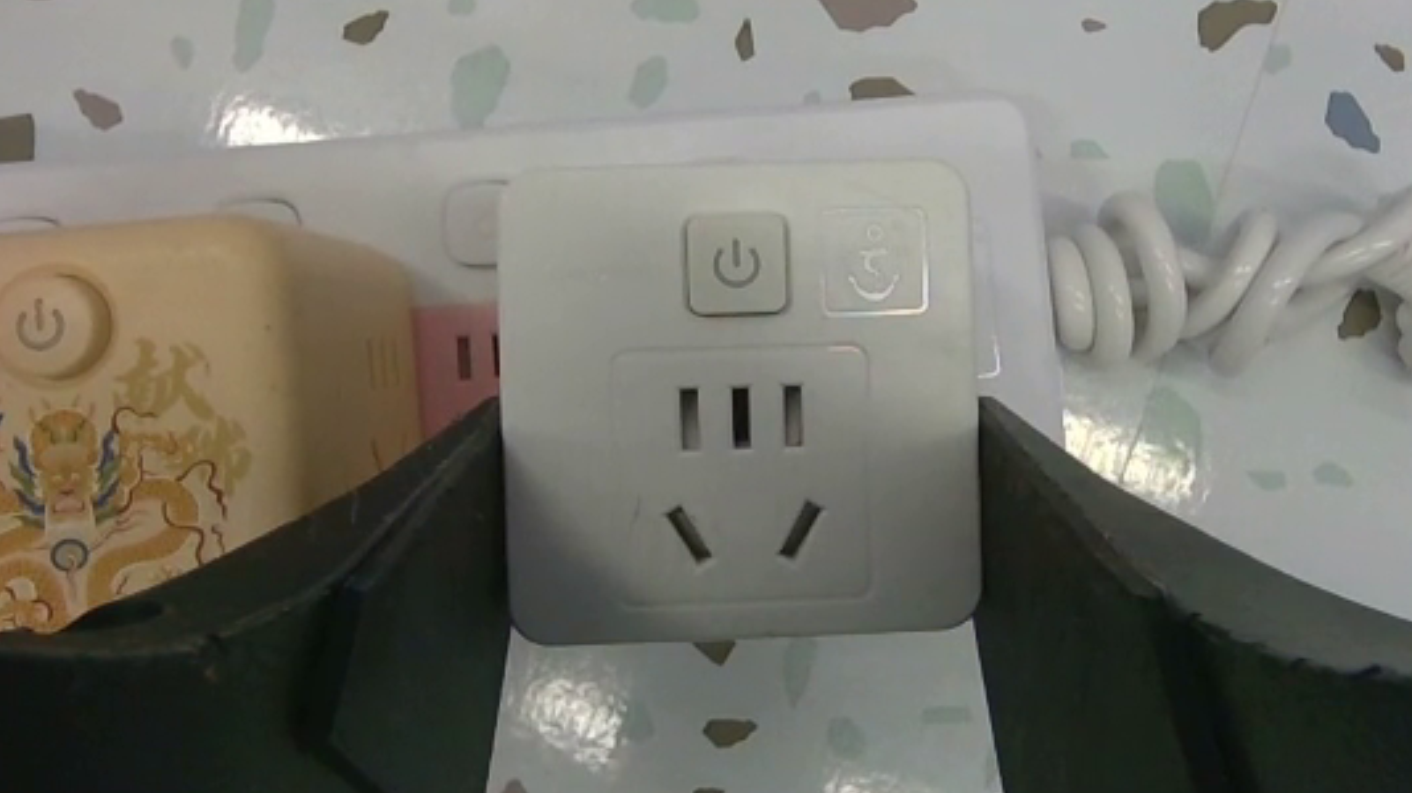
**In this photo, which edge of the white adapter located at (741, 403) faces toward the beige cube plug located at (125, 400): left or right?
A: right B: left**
B: left

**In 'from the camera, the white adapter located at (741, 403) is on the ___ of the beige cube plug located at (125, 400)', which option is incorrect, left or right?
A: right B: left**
B: left

